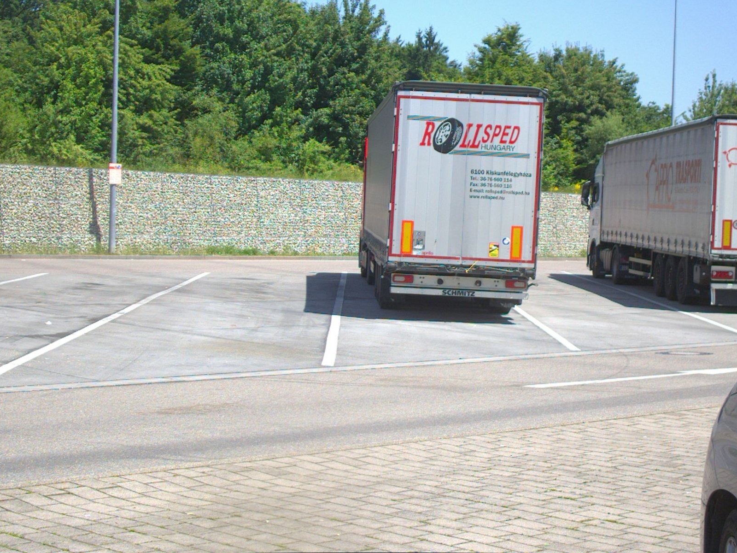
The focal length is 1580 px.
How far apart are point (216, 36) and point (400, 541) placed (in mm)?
50680

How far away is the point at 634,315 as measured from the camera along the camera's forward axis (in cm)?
3036

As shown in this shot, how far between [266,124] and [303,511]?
49649 millimetres

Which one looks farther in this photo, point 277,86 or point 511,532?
point 277,86

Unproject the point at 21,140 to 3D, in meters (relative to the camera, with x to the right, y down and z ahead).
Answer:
(-10.65, -4.15, 48.46)

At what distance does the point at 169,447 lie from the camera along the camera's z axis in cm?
1117

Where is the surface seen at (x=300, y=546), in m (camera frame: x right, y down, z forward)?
(-0.31, 1.22, 7.17)

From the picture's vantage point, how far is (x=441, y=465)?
31.9 feet

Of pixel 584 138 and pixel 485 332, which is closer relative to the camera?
pixel 485 332

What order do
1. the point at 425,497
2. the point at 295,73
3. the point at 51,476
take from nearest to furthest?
1. the point at 425,497
2. the point at 51,476
3. the point at 295,73

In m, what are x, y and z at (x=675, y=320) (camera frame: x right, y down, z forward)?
(5.77, 0.81, 29.67)

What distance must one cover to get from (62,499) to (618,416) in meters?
6.66

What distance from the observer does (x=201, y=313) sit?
26.1 m

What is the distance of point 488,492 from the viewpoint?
879 cm

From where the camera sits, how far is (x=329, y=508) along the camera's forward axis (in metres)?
8.16

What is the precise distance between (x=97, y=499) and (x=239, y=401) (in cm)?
657

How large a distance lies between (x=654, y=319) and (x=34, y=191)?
23264mm

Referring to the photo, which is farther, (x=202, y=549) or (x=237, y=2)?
(x=237, y=2)

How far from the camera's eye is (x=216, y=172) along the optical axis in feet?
170

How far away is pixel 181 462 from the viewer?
34.0 feet

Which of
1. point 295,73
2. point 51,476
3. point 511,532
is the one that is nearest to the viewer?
point 511,532

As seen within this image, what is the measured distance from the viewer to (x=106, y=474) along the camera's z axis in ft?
32.0

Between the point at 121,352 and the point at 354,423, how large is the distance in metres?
7.22
